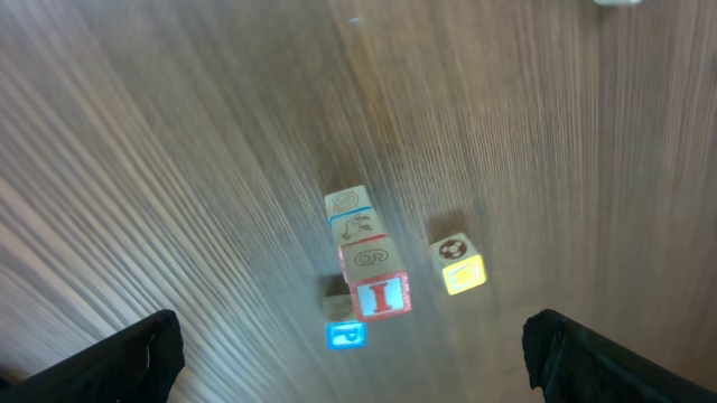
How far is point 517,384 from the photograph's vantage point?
0.41 m

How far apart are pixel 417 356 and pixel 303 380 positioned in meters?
0.11

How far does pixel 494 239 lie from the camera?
0.30 m

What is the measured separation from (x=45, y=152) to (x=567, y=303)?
43.2 cm

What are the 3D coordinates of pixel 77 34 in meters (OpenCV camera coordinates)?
(-0.147, -0.088, 0.188)

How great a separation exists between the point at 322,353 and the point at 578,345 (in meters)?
0.29

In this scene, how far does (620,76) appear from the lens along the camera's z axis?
0.25 meters

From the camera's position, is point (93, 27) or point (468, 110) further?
point (468, 110)

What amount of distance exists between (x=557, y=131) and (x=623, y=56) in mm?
61

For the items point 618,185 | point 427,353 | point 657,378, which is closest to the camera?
point 657,378

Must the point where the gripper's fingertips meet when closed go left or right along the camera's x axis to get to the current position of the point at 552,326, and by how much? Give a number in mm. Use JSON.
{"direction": "right", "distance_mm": 48}

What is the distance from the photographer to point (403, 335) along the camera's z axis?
0.34 metres

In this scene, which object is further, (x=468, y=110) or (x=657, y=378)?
(x=468, y=110)

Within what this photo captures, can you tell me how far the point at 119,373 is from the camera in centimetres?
7.2

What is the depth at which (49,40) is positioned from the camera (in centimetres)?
18.7

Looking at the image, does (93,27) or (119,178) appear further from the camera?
(119,178)

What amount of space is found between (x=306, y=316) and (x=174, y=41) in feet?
0.73

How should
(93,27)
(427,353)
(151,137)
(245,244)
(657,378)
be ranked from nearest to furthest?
(657,378)
(93,27)
(151,137)
(245,244)
(427,353)

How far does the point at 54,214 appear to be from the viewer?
23.2 cm

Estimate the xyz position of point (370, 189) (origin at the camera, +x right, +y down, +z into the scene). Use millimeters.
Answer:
(7, -9, 258)

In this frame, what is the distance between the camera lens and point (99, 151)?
0.22 meters

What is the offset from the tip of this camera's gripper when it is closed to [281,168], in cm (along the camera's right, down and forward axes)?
(-5.1, -5.6, 14.5)

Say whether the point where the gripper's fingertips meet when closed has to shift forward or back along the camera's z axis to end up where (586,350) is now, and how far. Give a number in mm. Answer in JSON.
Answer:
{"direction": "back", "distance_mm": 21}

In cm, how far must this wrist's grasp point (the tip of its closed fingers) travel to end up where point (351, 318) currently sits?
22.9

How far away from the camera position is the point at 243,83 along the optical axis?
8.32 inches

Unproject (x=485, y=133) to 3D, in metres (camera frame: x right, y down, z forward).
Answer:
(0.087, -0.048, 0.252)

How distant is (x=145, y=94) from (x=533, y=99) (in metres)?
0.24
